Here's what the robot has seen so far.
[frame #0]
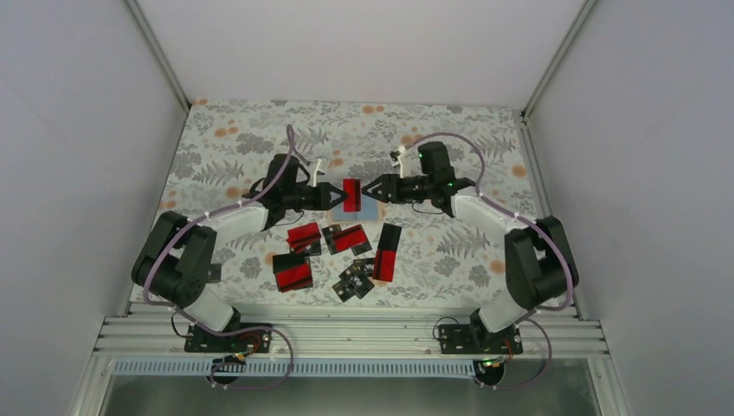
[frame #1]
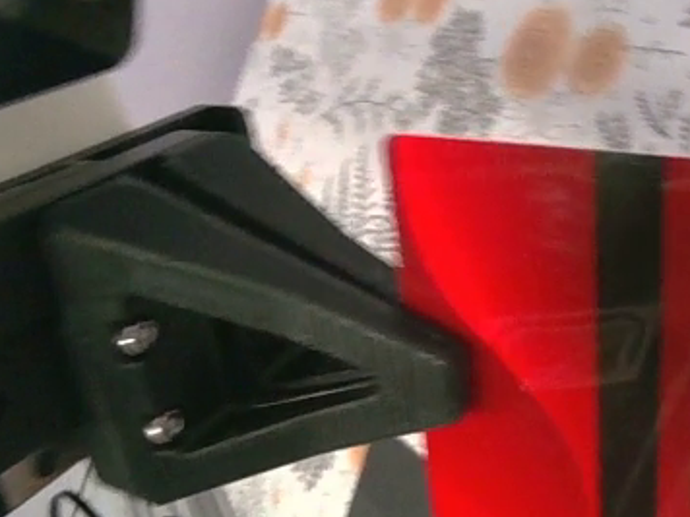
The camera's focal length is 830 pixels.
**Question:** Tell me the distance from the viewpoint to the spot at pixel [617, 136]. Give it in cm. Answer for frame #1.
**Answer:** 30.0

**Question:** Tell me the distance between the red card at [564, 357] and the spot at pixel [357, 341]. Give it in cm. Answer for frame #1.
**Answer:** 3.7

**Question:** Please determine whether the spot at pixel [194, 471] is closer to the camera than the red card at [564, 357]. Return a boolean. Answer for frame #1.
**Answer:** False

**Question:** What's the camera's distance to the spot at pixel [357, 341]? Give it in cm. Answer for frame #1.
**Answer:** 14.7

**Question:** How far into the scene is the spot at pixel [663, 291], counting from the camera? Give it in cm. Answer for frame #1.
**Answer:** 11.6

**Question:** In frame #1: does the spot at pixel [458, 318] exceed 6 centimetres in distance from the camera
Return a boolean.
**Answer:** True

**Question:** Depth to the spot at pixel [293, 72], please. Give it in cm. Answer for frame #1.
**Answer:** 58.8

